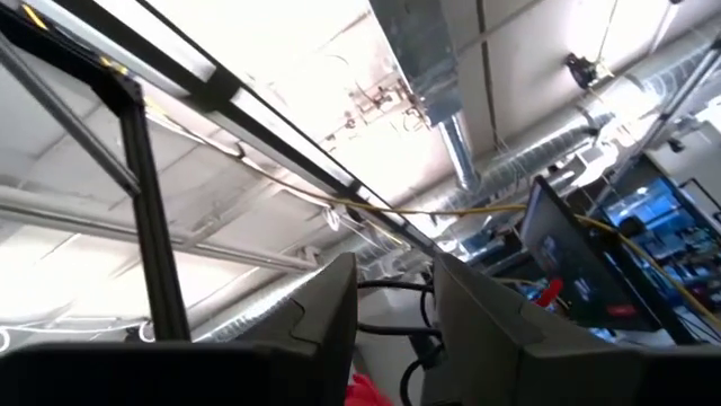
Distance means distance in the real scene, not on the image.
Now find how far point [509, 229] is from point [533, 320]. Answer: Best guess: 6.03 m.
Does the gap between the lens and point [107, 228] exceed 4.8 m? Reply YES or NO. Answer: NO.
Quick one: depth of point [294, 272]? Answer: Looks like 4.82 m.
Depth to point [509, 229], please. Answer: Looks like 5.65 m.
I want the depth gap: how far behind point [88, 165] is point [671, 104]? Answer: By about 1.68 m.
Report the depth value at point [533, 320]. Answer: It's 0.06 m away.
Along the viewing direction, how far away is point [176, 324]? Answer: Looks like 0.47 m.
